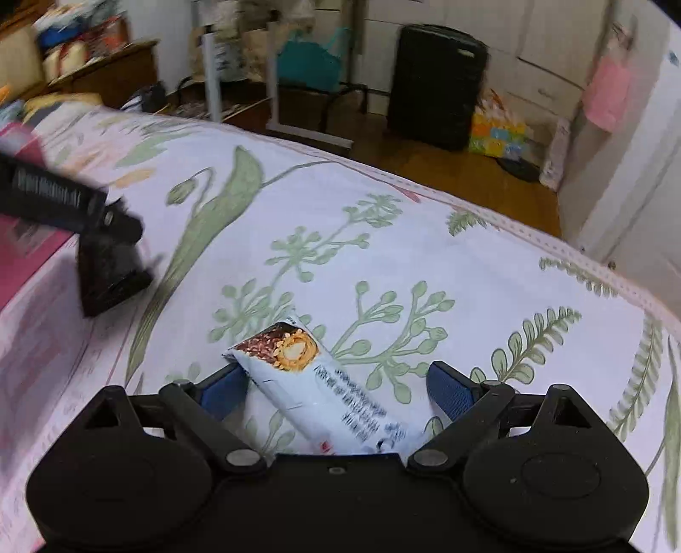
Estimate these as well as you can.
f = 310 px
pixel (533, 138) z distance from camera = 44 in
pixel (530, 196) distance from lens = 42 in
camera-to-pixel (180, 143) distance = 12 in
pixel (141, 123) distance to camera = 15 in
